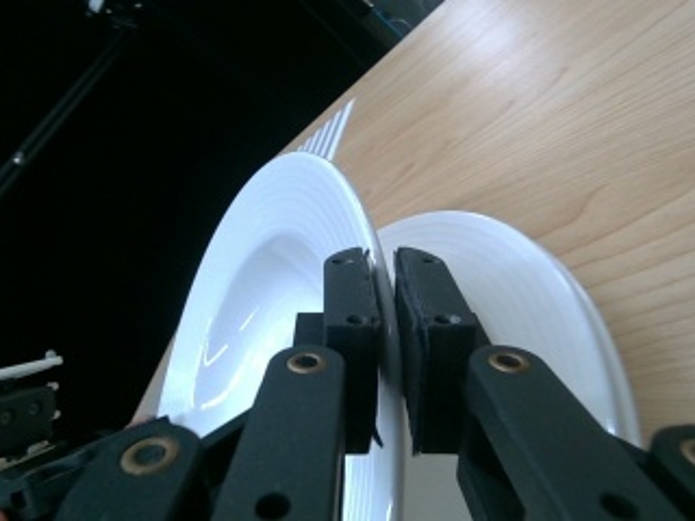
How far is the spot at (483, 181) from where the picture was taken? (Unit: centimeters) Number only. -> 26.1
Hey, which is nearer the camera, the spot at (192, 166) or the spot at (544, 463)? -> spot at (544, 463)
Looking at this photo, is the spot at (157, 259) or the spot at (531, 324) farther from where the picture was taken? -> spot at (157, 259)
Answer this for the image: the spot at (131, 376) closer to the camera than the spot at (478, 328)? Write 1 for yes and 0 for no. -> 0
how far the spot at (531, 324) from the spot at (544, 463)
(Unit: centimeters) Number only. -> 8.3
